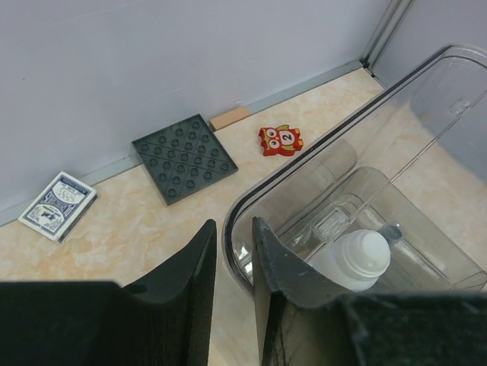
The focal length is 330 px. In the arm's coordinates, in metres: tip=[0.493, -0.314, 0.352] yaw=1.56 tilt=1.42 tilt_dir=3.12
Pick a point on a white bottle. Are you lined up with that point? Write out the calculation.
White bottle: pixel (352, 259)
Spot straight below the gripper: (233, 226)
Gap right in the picture: about 0.089 m
Gap up in the picture: about 0.012 m (measured in the arm's xy plane; from this camera angle, the point appears below the landing spot)
Picture right, in the arm's axes = (cos(yaw), sin(yaw)) = (cos(1.56), sin(1.56)) = (0.011, 1.000)
Picture up, in the arm's axes = (-sin(yaw), cos(yaw)) = (-1.000, 0.011)
Move = gap right * picture right + gap up * picture up = 0.089 * (0.011, 1.000) + 0.012 * (-1.000, 0.011) = (-0.011, 0.089) m
Target = tip + move = (0.493, -0.314) + (-0.011, 0.089) = (0.482, -0.225) m
Distance to move = sqrt((-0.011)^2 + 0.089^2) = 0.090 m
Lined up (within 0.02 m)? 0.090 >= 0.02, so no
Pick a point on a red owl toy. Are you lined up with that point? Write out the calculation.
Red owl toy: pixel (281, 139)
Spot straight below the gripper: (233, 226)
Gap right in the picture: about 0.109 m
Gap up in the picture: about 0.302 m
Picture right, in the arm's axes = (cos(yaw), sin(yaw)) = (cos(1.56), sin(1.56)) = (0.011, 1.000)
Picture up, in the arm's axes = (-sin(yaw), cos(yaw)) = (-1.000, 0.011)
Move = gap right * picture right + gap up * picture up = 0.109 * (0.011, 1.000) + 0.302 * (-1.000, 0.011) = (-0.301, 0.112) m
Target = tip + move = (0.493, -0.314) + (-0.301, 0.112) = (0.192, -0.202) m
Distance to move = sqrt((-0.301)^2 + 0.112^2) = 0.321 m
Lined up (within 0.02 m)? 0.321 >= 0.02, so no
